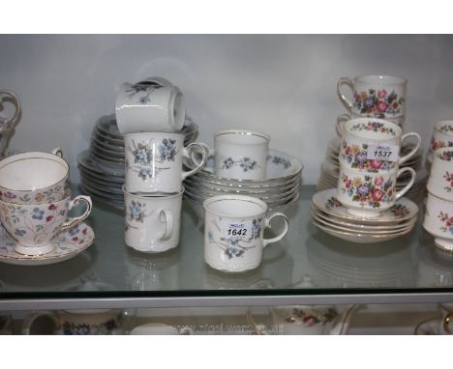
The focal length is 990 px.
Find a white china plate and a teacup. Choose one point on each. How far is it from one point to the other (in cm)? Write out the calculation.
White china plate: at (342, 212), depth: about 131.7 cm
Teacup: at (237, 232), depth: about 120.6 cm
Gap across the image: about 14.1 cm
Depth gap = 131.7 - 120.6 = 11.1 cm
Straight-line distance = sqrt(gap across the image^2 + depth gap^2) = sqrt(14.1^2 + 11.1^2) = 17.9 cm
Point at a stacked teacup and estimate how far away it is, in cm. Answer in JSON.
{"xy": [153, 162], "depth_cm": 125.3}
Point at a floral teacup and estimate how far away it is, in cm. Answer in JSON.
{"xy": [158, 161], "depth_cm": 125.3}
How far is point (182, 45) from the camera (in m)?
1.408
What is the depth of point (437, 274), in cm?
125.3
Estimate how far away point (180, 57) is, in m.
1.413
